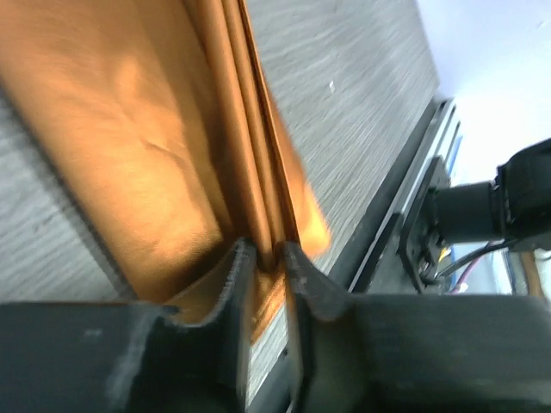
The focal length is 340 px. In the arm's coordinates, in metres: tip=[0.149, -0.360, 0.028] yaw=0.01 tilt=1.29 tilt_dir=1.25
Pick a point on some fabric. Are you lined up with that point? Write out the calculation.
Fabric: at (142, 95)
Where the gripper would land if lowered vertically: (268, 249)
Gap right in the picture ≈ -0.059 m
Gap up in the picture ≈ 0.055 m
Picture right, in the arm's axes = (cos(yaw), sin(yaw)) = (cos(0.01), sin(0.01)) = (1.000, 0.010)
Picture up, in the arm's axes = (-sin(yaw), cos(yaw)) = (-0.010, 1.000)
Move = gap right × picture right + gap up × picture up = -0.059 × (1.000, 0.010) + 0.055 × (-0.010, 1.000) = (-0.060, 0.054) m
New position = tip + move = (0.149, -0.360) + (-0.060, 0.054) = (0.089, -0.306) m
Distance to move = √((-0.060)² + 0.054²) = 0.081 m
Lined up (within 0.02 m)? 0.081 ≥ 0.02, so no
